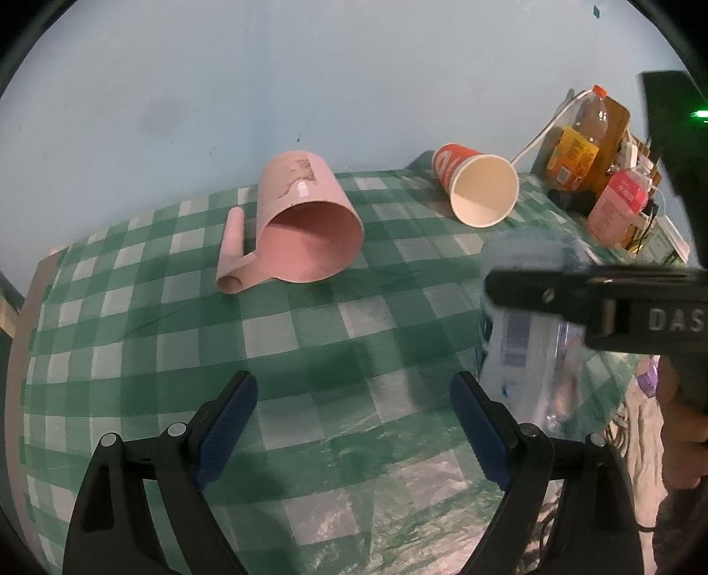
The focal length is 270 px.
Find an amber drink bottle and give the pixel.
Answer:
(584,133)

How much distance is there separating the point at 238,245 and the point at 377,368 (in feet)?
0.451

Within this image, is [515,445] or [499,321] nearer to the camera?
[515,445]

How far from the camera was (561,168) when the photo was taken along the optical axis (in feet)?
1.187

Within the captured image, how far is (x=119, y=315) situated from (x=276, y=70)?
0.882 feet

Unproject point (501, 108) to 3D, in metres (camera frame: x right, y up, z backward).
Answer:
(0.232, 0.293, -0.295)

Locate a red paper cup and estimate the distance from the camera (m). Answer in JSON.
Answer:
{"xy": [480, 186], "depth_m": 0.282}

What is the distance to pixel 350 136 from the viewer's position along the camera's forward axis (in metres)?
0.285

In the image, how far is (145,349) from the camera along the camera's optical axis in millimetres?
154

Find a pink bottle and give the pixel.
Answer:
[617, 204]

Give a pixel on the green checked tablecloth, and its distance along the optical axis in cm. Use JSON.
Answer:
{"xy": [177, 336], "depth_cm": 16.5}

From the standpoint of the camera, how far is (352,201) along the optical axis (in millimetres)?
279

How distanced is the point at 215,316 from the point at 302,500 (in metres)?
0.136

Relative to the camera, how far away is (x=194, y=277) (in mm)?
197

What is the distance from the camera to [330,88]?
0.226 metres

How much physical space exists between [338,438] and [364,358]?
0.054 meters

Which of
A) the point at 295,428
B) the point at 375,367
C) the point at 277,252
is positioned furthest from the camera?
the point at 277,252

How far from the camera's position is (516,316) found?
0.108 metres

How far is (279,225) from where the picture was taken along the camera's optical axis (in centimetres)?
22.7

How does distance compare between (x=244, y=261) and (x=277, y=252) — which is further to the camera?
(x=277, y=252)

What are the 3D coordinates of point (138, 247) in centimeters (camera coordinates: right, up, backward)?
(-21.7, 5.1, -21.1)

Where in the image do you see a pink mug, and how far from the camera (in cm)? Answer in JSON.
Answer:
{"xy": [305, 221], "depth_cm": 23.6}
